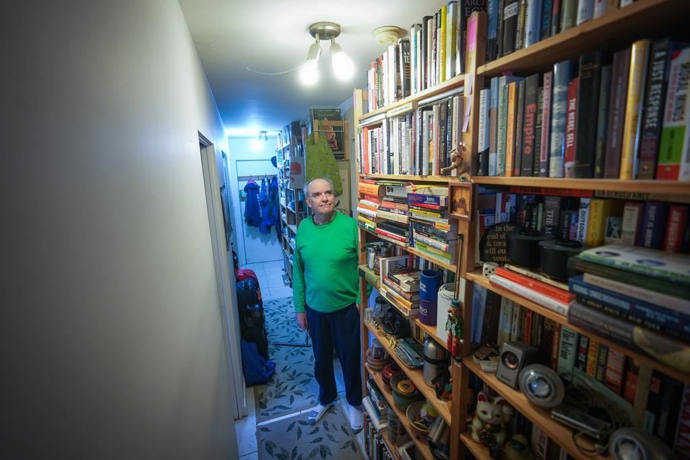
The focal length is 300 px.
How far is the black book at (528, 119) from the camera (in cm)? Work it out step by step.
Edges: (532, 75), (526, 176)
Actual size: about 27.4 cm
Size in the image = sqrt((532 - 526)^2 + (176 - 75)^2) = 101 px
Depth = focal length * actual size / size in the image = 300 * 27.4 / 101 = 81.4 cm
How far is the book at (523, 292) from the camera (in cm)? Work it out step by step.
Edges: (488, 277), (567, 310)
Actual size: about 22.7 cm
Size in the image = sqrt((567 - 488)^2 + (310 - 277)^2) = 86 px
Depth = focal length * actual size / size in the image = 300 * 22.7 / 86 = 79.2 cm
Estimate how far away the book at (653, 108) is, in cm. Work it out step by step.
Edges: (662, 39), (644, 178)
Actual size: about 27.6 cm
Size in the image = sqrt((662 - 644)^2 + (178 - 39)^2) = 140 px
Depth = focal length * actual size / size in the image = 300 * 27.6 / 140 = 59.1 cm
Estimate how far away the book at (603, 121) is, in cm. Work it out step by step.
Edges: (606, 64), (598, 178)
Actual size: about 25.3 cm
Size in the image = sqrt((606 - 598)^2 + (178 - 64)^2) = 114 px
Depth = focal length * actual size / size in the image = 300 * 25.3 / 114 = 66.6 cm
